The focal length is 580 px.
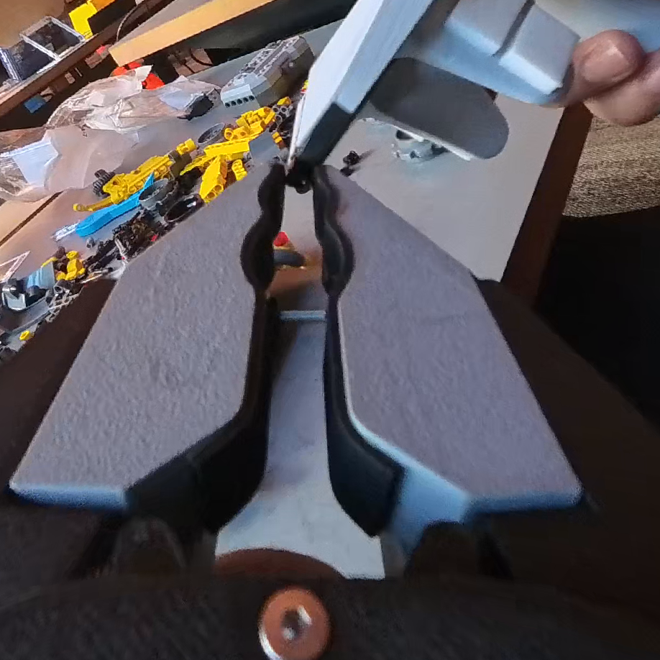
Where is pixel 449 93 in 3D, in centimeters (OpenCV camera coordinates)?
(3.8, -7.7, 17.4)

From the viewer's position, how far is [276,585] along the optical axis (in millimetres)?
59

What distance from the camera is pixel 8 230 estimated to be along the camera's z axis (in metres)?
0.645

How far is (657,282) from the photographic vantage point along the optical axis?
31.1cm

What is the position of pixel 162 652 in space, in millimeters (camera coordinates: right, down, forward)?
(-14, 26, 54)

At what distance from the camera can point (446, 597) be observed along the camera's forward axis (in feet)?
0.190

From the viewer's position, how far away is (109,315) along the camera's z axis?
8.7cm

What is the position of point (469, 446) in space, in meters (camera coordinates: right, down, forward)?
(0.016, 0.012, 0.074)

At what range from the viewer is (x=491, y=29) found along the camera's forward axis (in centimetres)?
13.8

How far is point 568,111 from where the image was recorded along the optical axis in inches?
11.57

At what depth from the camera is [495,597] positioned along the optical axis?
0.191 ft

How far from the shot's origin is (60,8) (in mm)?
1905
